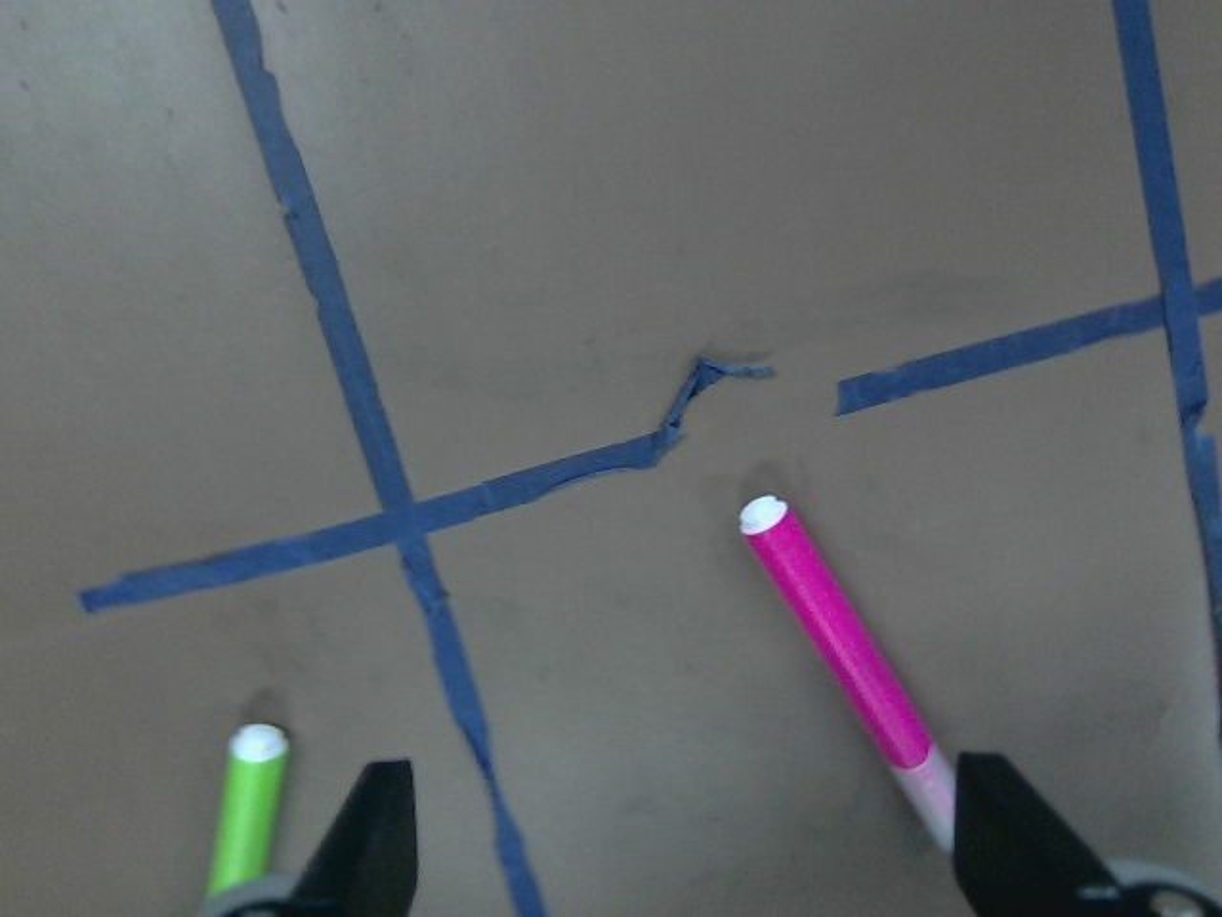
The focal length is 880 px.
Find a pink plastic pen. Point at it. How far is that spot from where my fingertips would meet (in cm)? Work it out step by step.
Where the fingertips would meet: at (681, 784), depth ≈ 16.0 cm
Pink plastic pen: at (778, 539), depth ≈ 26.0 cm
Forward = object depth - fingertip depth = 26.0 - 16.0 = 10.0 cm
Right of the fingertips ≈ 3.5 cm
Down from the fingertips ≈ -3.4 cm
Distance = √(forward² + right² + down²) = √(10.0² + 3.5² + (-3.4)²) = 11.1 cm
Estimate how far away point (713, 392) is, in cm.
26.3
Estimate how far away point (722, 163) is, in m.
0.250
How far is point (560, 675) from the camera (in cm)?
27.8
